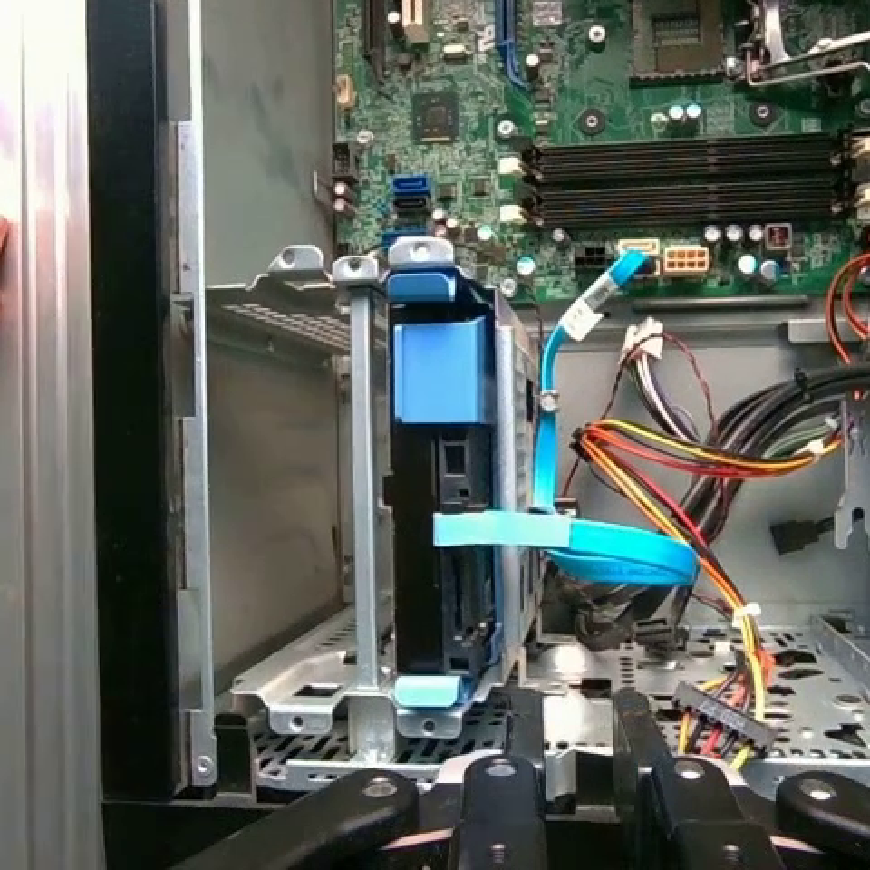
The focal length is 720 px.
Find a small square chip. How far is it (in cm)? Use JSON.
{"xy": [434, 109], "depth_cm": 32.9}
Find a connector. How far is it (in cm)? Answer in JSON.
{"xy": [680, 258], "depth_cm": 31.3}
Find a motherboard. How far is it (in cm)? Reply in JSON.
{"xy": [551, 135], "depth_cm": 32.4}
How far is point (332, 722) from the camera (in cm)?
19.0
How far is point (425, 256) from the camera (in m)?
0.19
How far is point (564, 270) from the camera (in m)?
0.32
